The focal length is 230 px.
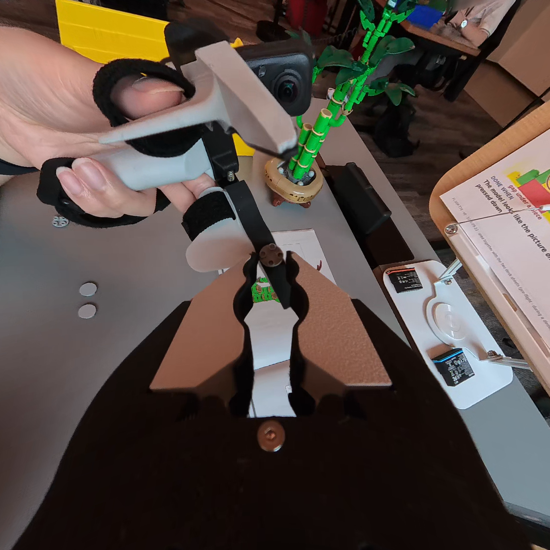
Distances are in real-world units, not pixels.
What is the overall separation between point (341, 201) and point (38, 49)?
0.434 m

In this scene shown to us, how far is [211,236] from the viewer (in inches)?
6.26

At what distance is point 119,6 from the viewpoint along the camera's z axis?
4.174 ft

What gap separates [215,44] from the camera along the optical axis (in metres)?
0.084

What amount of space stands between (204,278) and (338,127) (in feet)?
1.796

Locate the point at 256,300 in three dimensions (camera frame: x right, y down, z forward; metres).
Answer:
(-0.025, 0.035, 0.315)

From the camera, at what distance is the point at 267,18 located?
9.253 feet

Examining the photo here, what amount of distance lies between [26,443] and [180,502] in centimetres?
27.2

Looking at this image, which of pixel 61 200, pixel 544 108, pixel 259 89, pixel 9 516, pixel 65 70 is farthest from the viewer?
pixel 544 108

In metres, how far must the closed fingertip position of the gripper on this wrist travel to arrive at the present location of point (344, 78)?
0.200

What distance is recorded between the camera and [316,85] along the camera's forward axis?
7.485 feet

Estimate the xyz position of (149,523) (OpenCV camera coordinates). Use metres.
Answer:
(-0.021, 0.042, 0.039)

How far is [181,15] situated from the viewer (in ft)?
7.301

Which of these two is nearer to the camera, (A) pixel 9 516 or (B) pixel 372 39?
(A) pixel 9 516

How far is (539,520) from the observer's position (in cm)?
18.7

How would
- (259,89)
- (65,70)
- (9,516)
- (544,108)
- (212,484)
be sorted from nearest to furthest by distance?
(212,484) → (259,89) → (65,70) → (9,516) → (544,108)

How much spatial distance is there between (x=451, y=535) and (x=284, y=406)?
250mm

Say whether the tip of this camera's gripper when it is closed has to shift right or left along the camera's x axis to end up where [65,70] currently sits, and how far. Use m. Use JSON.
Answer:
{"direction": "left", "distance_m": 0.093}

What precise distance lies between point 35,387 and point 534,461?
0.612 metres

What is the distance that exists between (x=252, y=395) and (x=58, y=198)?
0.792 feet

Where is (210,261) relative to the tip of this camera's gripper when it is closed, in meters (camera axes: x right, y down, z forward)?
(-0.042, 0.004, 0.005)

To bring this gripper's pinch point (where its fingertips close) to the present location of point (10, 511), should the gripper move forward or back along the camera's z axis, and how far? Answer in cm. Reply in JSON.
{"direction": "forward", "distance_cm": 2.6}

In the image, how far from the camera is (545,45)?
4480mm

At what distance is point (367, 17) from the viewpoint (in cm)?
24.6

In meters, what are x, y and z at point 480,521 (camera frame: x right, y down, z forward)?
(0.036, 0.043, 0.041)

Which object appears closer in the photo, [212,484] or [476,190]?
[212,484]

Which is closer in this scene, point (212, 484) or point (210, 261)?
point (212, 484)
